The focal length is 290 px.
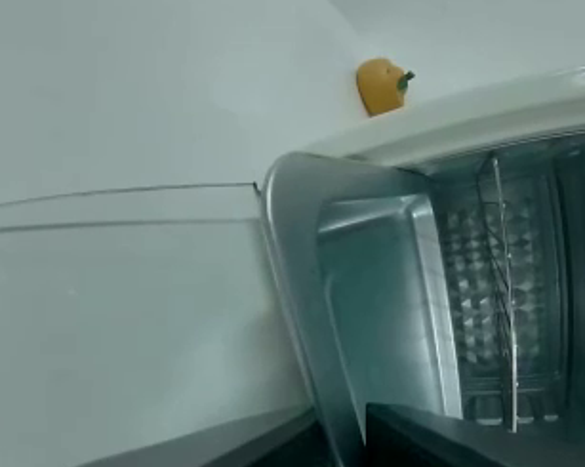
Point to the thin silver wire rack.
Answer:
[507,283]

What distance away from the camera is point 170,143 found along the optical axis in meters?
0.146

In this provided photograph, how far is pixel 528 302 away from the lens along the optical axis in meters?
0.293

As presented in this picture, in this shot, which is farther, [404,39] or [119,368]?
[404,39]

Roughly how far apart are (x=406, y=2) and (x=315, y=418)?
0.685m

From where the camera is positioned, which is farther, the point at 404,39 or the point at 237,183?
the point at 404,39

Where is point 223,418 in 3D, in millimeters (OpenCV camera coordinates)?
(-38, 93, 131)

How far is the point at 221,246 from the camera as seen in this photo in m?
0.159

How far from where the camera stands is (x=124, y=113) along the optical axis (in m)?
0.127

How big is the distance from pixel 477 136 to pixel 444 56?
46.7cm

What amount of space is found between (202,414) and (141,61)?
17.9 cm

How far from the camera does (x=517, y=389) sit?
0.288 metres

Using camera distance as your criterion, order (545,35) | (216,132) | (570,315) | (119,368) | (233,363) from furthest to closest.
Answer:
(545,35), (570,315), (216,132), (233,363), (119,368)

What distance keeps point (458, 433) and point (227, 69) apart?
234 millimetres

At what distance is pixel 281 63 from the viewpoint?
253 mm

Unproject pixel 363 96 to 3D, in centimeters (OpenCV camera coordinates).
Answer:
(10.8, -22.7, 44.2)

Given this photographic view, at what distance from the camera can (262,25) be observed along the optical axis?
0.237 meters

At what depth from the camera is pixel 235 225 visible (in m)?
0.170
